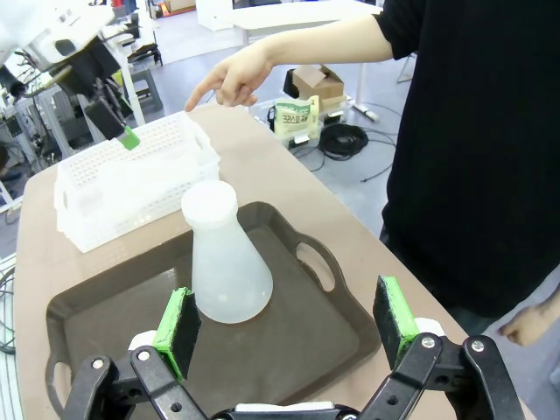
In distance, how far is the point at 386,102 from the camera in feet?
8.173

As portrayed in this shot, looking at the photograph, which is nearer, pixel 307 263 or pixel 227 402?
pixel 227 402

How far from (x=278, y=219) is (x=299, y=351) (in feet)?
0.640

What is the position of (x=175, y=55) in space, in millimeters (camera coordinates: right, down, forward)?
(-1369, -2097, 3610)

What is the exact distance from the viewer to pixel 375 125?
2.226m

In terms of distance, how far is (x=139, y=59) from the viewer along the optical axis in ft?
10.206

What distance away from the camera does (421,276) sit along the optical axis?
51.4 cm

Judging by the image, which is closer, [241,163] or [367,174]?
[241,163]

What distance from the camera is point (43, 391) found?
0.298 m

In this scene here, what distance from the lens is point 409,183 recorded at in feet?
1.508

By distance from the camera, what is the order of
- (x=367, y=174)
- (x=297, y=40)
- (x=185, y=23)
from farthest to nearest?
(x=185, y=23)
(x=367, y=174)
(x=297, y=40)

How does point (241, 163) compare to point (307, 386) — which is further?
point (241, 163)

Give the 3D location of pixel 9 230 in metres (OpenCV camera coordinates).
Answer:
(-1.965, 0.097, 1.692)

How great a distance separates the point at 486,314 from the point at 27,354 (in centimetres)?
73.1

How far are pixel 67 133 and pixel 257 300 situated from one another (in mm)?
2391

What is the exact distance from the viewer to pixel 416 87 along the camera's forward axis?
1.277 ft

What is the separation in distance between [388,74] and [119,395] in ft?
11.299

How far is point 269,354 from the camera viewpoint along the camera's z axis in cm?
34.6

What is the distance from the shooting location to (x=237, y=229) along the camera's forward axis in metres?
0.305

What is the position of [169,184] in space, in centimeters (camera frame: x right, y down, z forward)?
(-17.0, -5.0, 46.4)

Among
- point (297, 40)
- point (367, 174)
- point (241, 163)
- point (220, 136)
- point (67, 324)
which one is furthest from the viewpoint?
point (367, 174)

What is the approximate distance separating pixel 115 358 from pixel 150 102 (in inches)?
107.27

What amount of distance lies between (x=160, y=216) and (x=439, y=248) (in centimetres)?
44.8
